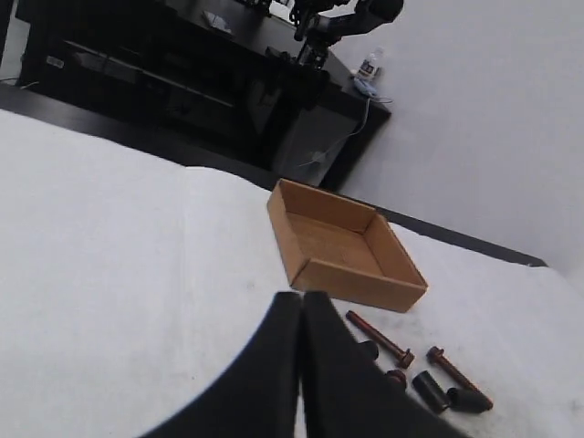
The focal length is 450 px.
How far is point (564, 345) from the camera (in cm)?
53.5
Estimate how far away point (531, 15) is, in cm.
104.9
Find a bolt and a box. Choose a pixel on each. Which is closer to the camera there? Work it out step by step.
Bolt: at (404, 358), depth ≈ 38.7 cm
Box: at (341, 250), depth ≈ 49.7 cm
Depths: 38.7 < 49.7
Closer: bolt
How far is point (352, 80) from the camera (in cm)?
140.4
